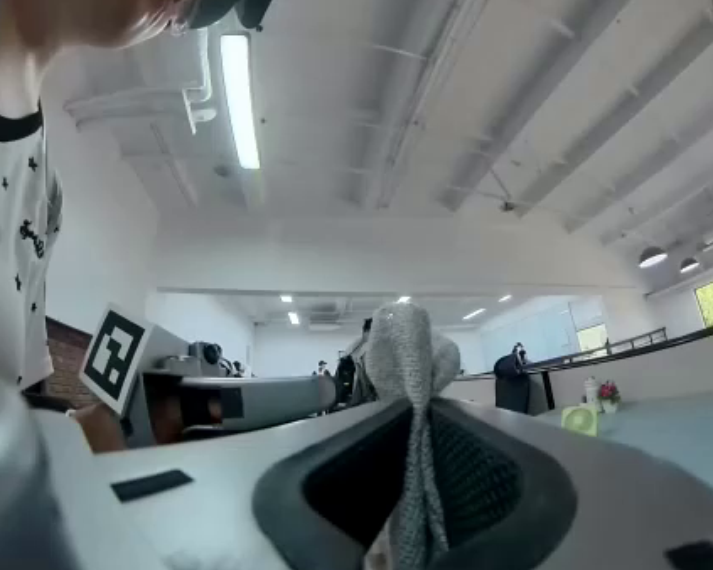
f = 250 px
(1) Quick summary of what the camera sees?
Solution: A wide-angle view of a white-ceilinged workspace with a bunched grey knit fabric held up close, a person at the left edge, a black-and-white marker board and tables behind.
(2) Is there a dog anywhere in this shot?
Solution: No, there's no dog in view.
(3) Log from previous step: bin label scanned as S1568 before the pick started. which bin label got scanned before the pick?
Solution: Bin label S1568
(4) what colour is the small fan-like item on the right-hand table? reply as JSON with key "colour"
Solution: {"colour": "light green"}
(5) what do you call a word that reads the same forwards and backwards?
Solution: It's called a palindrome.
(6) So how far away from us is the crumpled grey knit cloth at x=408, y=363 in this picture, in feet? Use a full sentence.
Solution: Seen from the camera, the crumpled grey knit cloth at x=408, y=363 lies at a depth of 0.3 feet.
